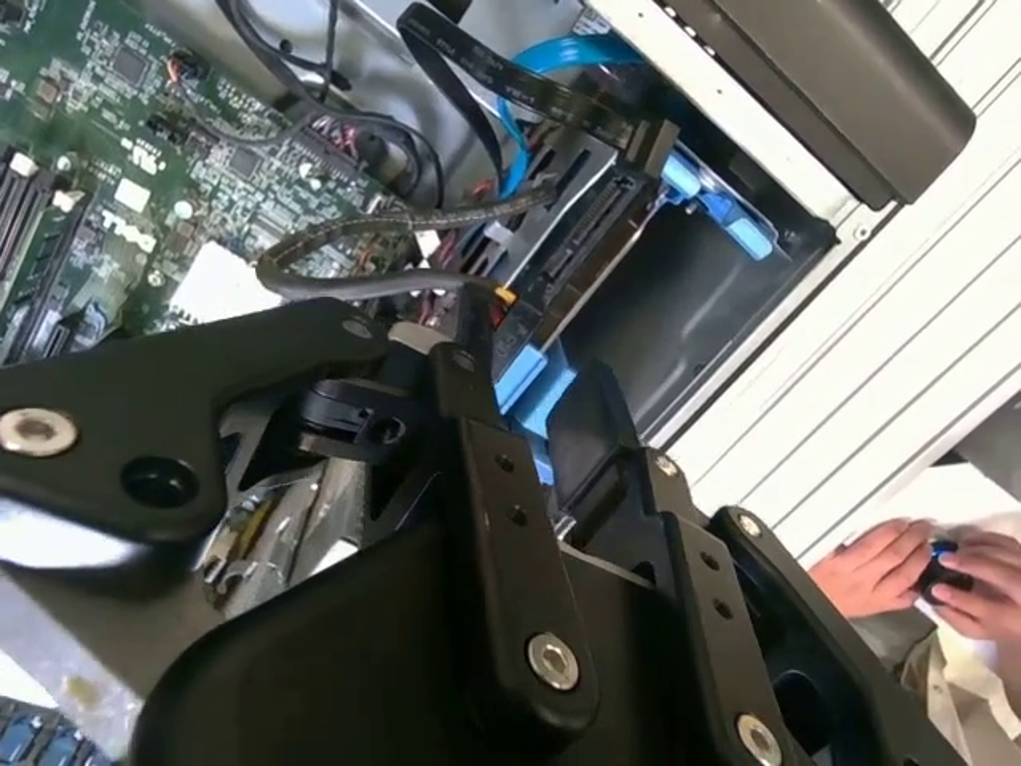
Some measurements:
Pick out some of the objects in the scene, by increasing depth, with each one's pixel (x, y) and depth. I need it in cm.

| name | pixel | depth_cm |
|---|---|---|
| black ribbon cable | [433, 40] | 16.2 |
| blue drive bracket | [685, 179] | 17.9 |
| blue drive bracket | [535, 382] | 22.2 |
| black sleeved cable | [340, 82] | 29.0 |
| black sleeved cable | [208, 120] | 29.2 |
| green circuit board | [112, 190] | 30.2 |

